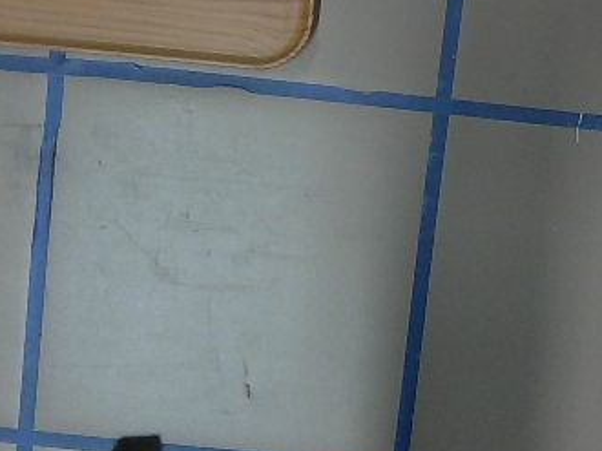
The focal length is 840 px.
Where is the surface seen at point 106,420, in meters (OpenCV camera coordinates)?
(-0.123, 0.124, 0.562)

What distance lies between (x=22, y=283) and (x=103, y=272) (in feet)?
0.167

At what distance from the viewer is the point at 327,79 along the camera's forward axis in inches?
20.45

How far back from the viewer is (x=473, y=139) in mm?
522

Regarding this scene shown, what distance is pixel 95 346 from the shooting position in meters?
0.554

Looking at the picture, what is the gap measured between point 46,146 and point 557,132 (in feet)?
1.048

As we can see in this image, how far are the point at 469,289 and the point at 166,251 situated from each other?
0.193 metres

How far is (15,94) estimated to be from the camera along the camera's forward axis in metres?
0.528

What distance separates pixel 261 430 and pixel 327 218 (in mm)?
143

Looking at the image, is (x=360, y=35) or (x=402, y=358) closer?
(x=360, y=35)

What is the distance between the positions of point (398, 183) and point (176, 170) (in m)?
0.140

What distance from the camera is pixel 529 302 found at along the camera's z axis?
0.538 meters

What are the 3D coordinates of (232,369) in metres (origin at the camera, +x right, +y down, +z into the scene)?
(-0.043, 0.091, 0.553)

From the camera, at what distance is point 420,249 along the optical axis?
535 millimetres

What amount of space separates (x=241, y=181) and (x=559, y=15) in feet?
0.734

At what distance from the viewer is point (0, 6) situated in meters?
0.519

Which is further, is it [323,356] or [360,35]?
[323,356]

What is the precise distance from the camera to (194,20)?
51.6 centimetres

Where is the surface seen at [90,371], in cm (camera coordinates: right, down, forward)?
(-13.3, 9.2, 55.7)

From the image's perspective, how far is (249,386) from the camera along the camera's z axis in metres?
0.554
